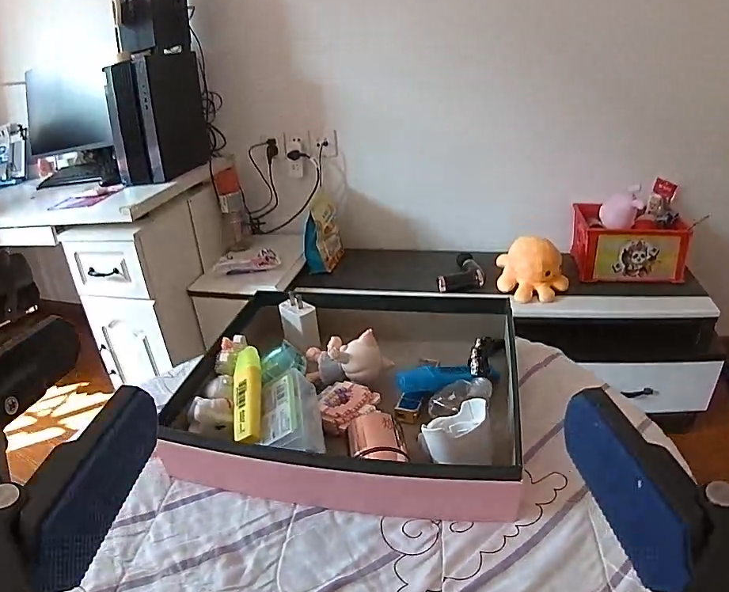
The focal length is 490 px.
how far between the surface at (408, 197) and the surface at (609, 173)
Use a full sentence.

The Euclidean distance from the surface at (408, 197) to the surface at (609, 173) measures 2.1 feet.

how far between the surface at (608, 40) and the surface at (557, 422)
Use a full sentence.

The Euclidean distance from the surface at (608, 40) to the surface at (557, 422) measures 4.0 feet.

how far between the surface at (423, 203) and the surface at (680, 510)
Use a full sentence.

The Euclidean distance from the surface at (423, 203) to the surface at (680, 510) measures 4.7 feet.

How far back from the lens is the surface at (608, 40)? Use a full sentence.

From the lens, the surface at (608, 40) is about 3.7 feet away.

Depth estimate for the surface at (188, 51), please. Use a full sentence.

The camera sees the surface at (188, 51) at a depth of 4.2 feet.

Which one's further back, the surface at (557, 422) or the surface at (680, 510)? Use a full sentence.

Comparing how far the surface at (557, 422) and the surface at (680, 510) are from the camera, the farther is the surface at (557, 422).

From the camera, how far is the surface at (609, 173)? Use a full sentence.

The surface at (609, 173) has a depth from the camera of 4.2 feet.

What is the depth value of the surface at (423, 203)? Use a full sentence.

Measured from the camera, the surface at (423, 203) is 4.8 feet away.

